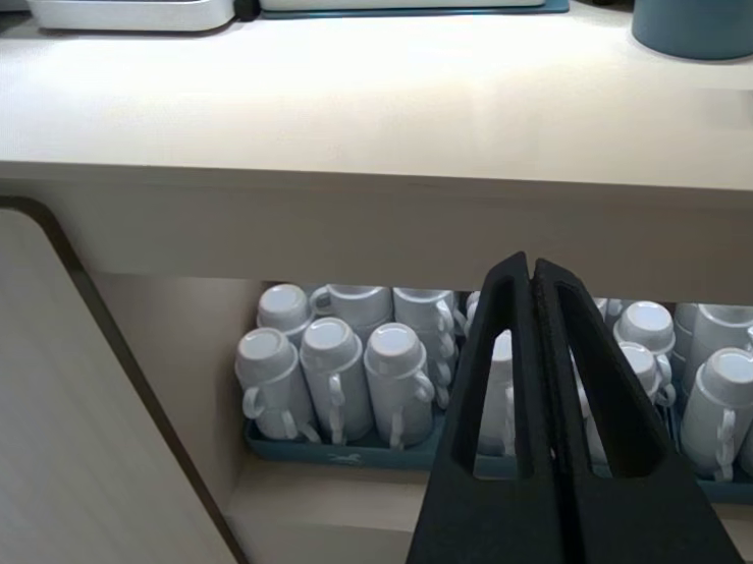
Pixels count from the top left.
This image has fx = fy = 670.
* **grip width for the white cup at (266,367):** 7.0 centimetres
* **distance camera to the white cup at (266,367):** 74.7 centimetres
